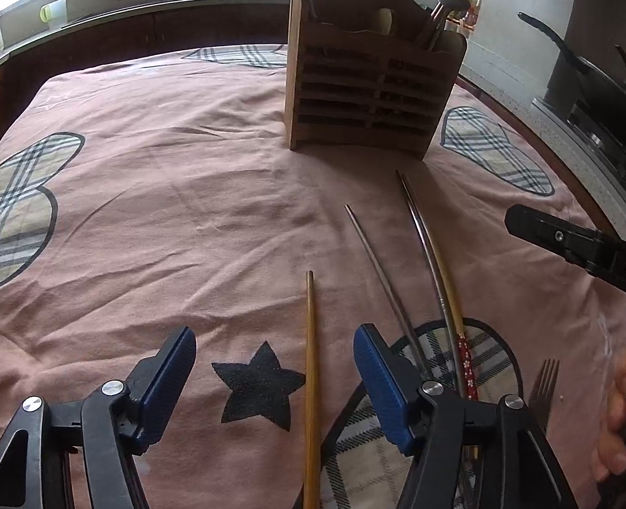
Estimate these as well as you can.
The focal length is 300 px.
[request] Is the surface at (445, 282) more remote from the camera than the surface at (226, 316)?
[reply] Yes.
[request] Is the surface at (280, 366) nearer than 7.1 centimetres to the camera or not?
[reply] No.
[request] distance camera the surface at (205, 498)
(Unit: centimetres)
[reply] 9.4
[request] quick check: the surface at (62, 171) or the surface at (253, 336) closer to cam?
[reply] surface at (253, 336)
[request] What depth does the camera see the surface at (218, 168) at? (Unit: centimetres)
[reply] 22.1
[request] Between the surface at (253, 336) and the surface at (280, 366), what's the distance? (Unit: centimetres)
[reply] 2.0
[request] How far is the surface at (205, 498) away from the surface at (218, 168)? (Unit: centimetres)
[reply] 22.0
